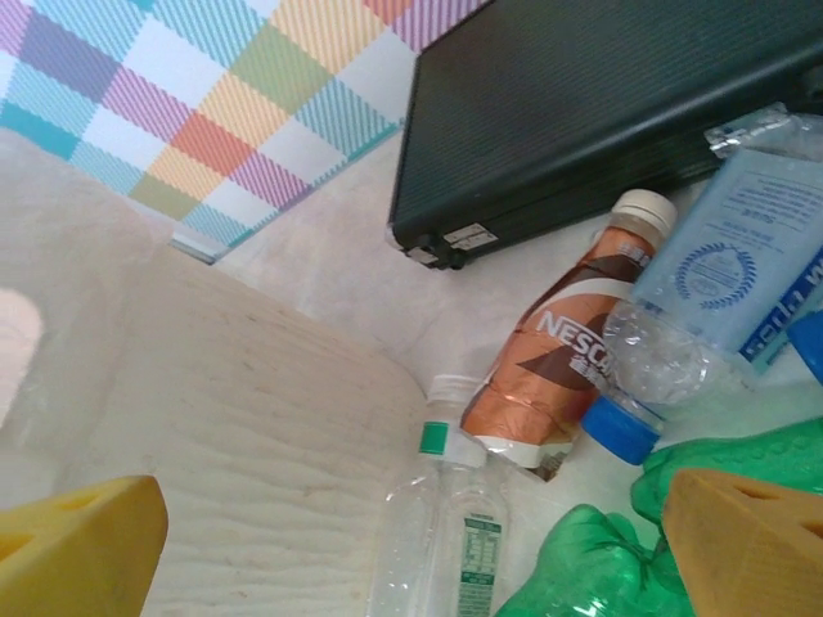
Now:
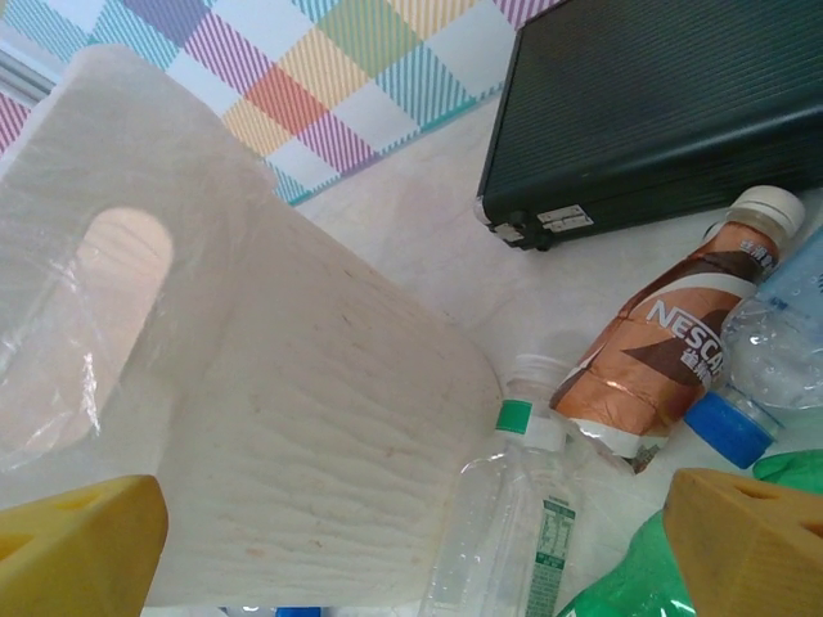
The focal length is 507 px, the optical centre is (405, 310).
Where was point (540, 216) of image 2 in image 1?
[447, 237]
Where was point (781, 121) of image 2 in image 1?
[635, 130]
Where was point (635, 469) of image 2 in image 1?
[545, 477]
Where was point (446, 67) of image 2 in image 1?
[361, 98]
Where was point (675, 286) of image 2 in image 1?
[563, 294]
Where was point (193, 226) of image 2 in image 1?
[60, 298]
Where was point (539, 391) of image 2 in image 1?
[455, 410]
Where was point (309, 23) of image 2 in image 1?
[221, 69]
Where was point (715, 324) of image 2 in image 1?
[598, 328]
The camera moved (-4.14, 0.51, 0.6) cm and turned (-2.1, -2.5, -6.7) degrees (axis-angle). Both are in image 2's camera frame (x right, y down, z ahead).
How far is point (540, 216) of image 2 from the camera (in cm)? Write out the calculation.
In image 1: (447, 237)
Lens distortion: small
Corrected for the turn = (447, 237) rotated by (2.1, 2.5, 6.7) degrees = (479, 224)
Parallax in x = 479 - 540 = -61 px
Pixels from centre = 479 - 405 = 74 px
Depth = (focal length * move right - pixels from centre * move ahead) / parallax = (507 * (-4.14) - 74 * 0.6) / (-61) = (-2098.98 - 44.4) / (-61) = -2143.38 / (-61) = 35.1 cm
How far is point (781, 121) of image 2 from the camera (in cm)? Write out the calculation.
In image 1: (635, 130)
Lens distortion: small
Corrected for the turn = (635, 130) rotated by (2.1, 2.5, 6.7) degrees = (687, 135)
Parallax in x = 687 - 781 = -94 px
Pixels from centre = 687 - 405 = 282 px
Depth = (focal length * move right - pixels from centre * move ahead) / parallax = (507 * (-4.14) - 282 * 0.6) / (-94) = (-2098.98 - 169.2) / (-94) = -2268.18 / (-94) = 24.1 cm
